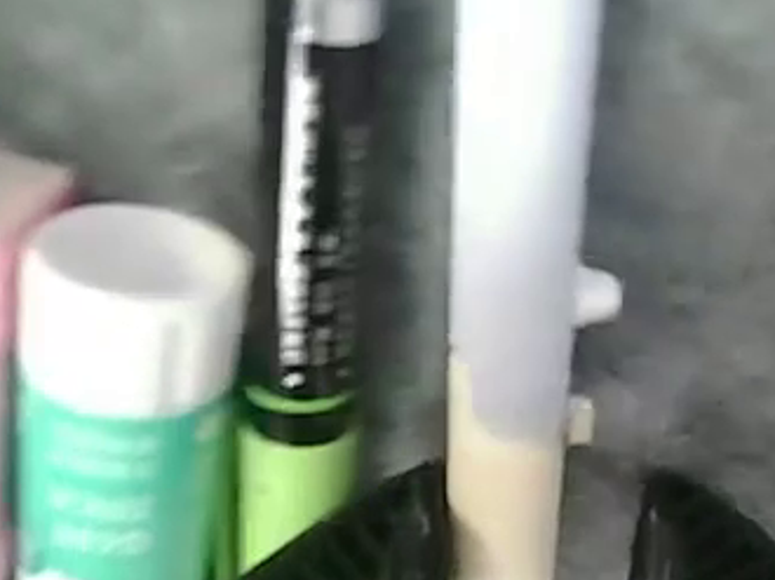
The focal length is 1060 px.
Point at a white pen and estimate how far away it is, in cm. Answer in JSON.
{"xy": [522, 123], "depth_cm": 8.8}
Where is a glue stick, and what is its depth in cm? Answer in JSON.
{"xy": [123, 452], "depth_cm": 9.9}
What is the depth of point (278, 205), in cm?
9.7
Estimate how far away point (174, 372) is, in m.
0.096
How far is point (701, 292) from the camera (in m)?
0.108
